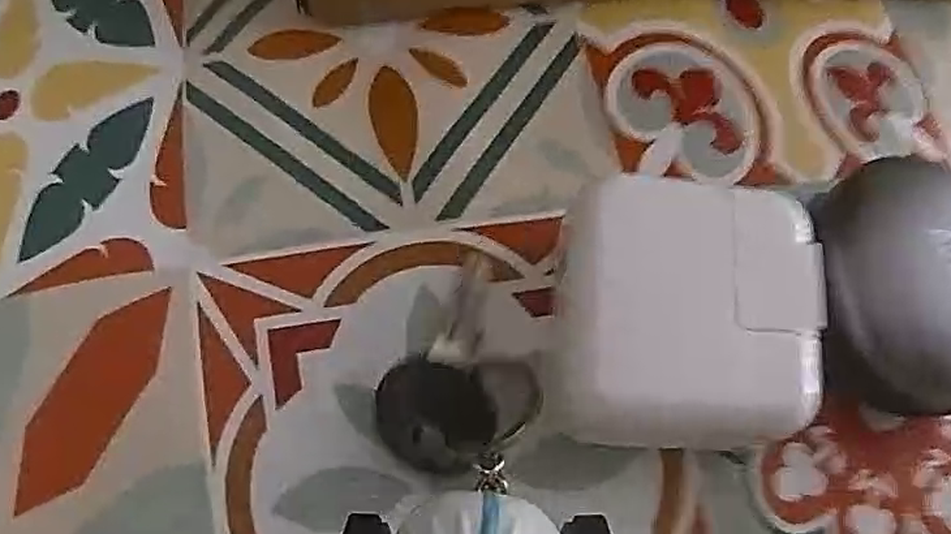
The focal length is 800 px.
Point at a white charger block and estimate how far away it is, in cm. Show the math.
Pixel: (689, 291)
Edges: (680, 445), (700, 184)
Span in the image = √((700 − 680)² + (445 − 184)²) = 262 px
Physical span ≈ 4.4 cm
Distance = focal length × physical span / span in the image = 800 × 4.4 / 262 = 13.4 cm
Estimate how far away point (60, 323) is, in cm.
14.6
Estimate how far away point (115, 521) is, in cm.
13.6
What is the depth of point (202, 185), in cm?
15.7
